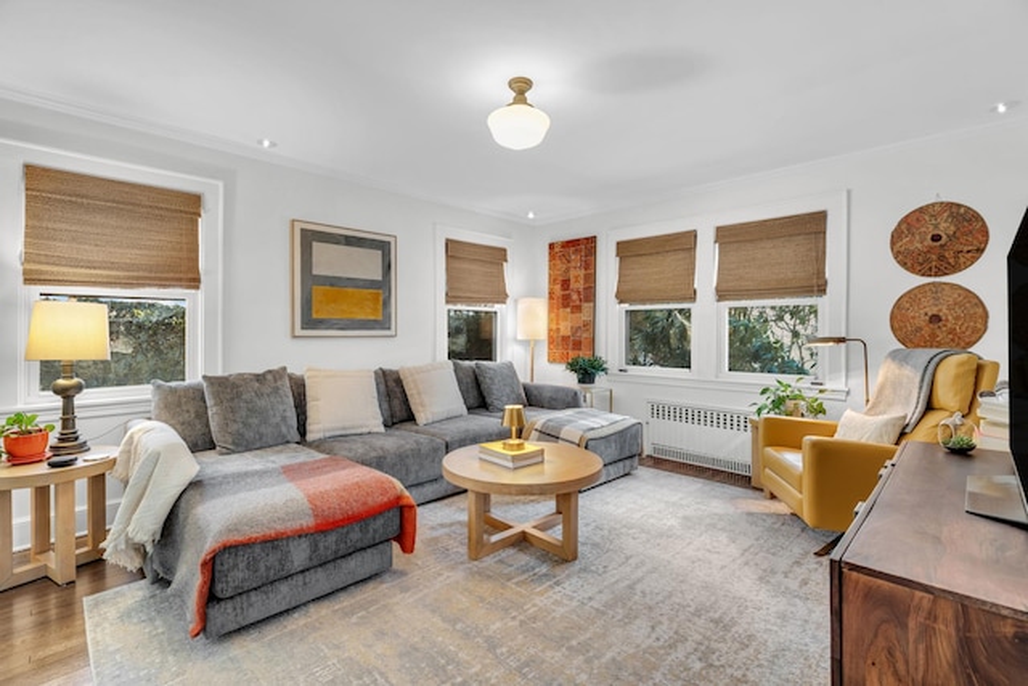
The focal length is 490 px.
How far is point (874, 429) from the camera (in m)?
2.660
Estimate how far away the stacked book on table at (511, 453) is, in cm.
265.2
